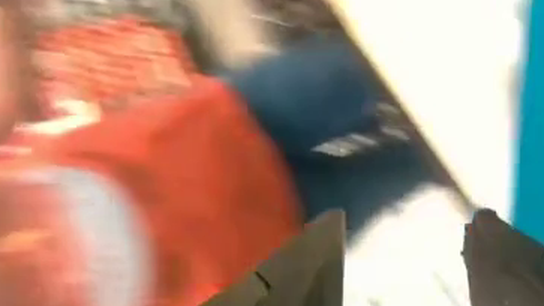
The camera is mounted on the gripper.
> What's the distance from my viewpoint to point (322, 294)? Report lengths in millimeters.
about 77mm
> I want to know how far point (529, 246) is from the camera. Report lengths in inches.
about 3.0in
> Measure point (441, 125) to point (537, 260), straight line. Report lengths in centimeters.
about 21.3cm
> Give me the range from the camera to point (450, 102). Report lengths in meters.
about 0.261m
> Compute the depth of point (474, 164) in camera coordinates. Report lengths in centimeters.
about 26.0cm
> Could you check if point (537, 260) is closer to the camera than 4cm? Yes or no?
no
